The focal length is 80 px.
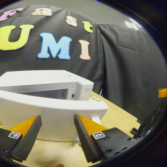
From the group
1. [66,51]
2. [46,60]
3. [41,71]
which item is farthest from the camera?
[66,51]

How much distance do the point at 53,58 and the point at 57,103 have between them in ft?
2.18

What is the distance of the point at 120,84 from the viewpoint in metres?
1.00

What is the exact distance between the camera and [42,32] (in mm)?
458

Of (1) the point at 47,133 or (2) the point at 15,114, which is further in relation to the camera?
(1) the point at 47,133

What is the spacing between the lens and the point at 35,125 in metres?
0.08

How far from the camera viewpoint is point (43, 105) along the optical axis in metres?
0.11

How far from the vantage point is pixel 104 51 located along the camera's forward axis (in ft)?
3.46

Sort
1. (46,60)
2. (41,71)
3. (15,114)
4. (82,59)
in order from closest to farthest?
(15,114)
(41,71)
(46,60)
(82,59)

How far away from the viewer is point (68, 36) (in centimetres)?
66.5

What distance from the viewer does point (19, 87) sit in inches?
6.63

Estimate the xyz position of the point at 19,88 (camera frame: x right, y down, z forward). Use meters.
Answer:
(-0.198, 0.019, 0.170)

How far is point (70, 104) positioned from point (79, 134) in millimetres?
64

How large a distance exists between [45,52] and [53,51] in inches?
3.13

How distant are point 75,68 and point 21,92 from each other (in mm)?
742

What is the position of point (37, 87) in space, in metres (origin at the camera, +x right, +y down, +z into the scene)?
(-0.155, 0.014, 0.213)

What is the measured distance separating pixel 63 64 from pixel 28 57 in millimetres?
376

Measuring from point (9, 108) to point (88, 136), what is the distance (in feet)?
0.53

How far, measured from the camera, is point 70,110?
0.12 meters

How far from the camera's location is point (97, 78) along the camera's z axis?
3.624 ft

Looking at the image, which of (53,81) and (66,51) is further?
(66,51)

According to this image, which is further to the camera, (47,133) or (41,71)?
(41,71)

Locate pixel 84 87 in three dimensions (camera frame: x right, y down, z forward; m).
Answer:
(0.005, 0.018, 0.318)
